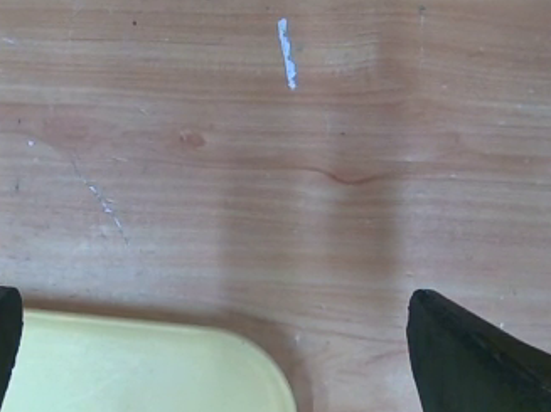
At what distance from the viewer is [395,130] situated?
0.798 ft

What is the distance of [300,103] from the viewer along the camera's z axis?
245 millimetres

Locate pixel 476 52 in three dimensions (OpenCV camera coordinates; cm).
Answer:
(7.2, -5.5, 24.1)

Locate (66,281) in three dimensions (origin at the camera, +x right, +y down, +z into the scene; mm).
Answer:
(-82, 30, 251)

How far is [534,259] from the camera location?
0.24 metres

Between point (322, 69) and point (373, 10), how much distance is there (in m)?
0.03

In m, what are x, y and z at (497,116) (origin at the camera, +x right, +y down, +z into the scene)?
(0.080, -0.032, 0.241)

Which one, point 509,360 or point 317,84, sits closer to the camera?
point 509,360

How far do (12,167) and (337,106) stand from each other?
5.01 inches

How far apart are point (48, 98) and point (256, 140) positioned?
8.3 cm

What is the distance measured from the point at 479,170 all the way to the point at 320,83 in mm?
66

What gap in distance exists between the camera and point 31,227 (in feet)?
0.82

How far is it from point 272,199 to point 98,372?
95 millimetres

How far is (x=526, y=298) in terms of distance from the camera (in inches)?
9.57

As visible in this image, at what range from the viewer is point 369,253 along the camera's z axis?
0.24 m

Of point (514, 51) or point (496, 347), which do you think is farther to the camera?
point (514, 51)

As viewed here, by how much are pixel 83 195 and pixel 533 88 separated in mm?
171

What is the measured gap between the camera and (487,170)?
0.795 feet

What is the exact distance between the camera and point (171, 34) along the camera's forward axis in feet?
0.81

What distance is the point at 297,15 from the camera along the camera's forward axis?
0.799ft
